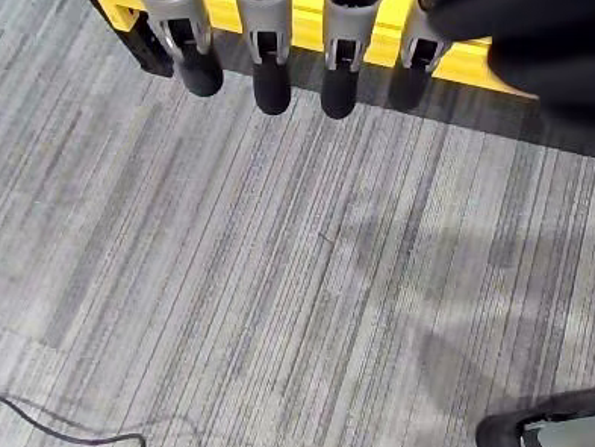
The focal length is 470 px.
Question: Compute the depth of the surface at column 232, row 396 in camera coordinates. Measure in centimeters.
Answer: 62.3 cm.

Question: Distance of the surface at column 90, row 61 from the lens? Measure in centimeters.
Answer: 82.8 cm.

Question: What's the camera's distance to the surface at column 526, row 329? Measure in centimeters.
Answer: 58.5 cm.

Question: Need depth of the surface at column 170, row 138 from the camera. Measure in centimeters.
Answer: 75.4 cm.

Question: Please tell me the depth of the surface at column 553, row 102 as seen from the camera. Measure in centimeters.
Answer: 6.8 cm.

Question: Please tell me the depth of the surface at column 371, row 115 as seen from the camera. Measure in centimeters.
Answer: 70.7 cm.

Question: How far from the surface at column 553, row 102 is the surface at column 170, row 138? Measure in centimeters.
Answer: 73.6 cm.

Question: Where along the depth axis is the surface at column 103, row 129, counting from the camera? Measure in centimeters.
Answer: 78.0 cm.

